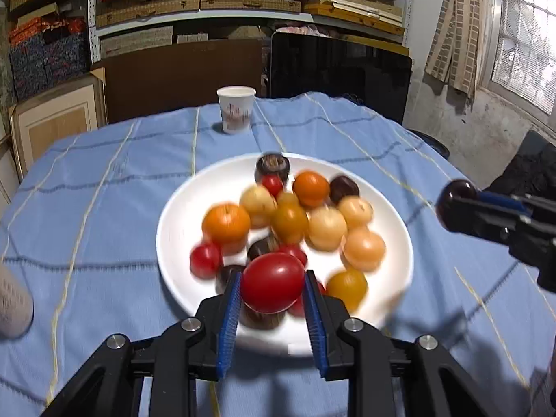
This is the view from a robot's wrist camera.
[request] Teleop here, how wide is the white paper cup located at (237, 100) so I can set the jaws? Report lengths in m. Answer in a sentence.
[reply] The estimated width of the white paper cup located at (237, 100) is 0.058 meters.
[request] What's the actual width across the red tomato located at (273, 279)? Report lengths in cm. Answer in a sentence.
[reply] The red tomato located at (273, 279) is roughly 2.8 centimeters across.
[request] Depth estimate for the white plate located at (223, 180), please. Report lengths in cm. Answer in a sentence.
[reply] Looking through the camera, the white plate located at (223, 180) is about 30.7 centimeters away.
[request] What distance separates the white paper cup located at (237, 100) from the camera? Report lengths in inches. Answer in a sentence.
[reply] Along the camera's viewing axis, the white paper cup located at (237, 100) is 16.2 inches out.
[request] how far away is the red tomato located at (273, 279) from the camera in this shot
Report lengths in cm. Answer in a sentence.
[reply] In camera coordinates, the red tomato located at (273, 279) has a depth of 10.5 centimeters.
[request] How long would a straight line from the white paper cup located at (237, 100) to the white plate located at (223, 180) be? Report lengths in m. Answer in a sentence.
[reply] The real-world distance between the white paper cup located at (237, 100) and the white plate located at (223, 180) is approximately 0.195 meters.
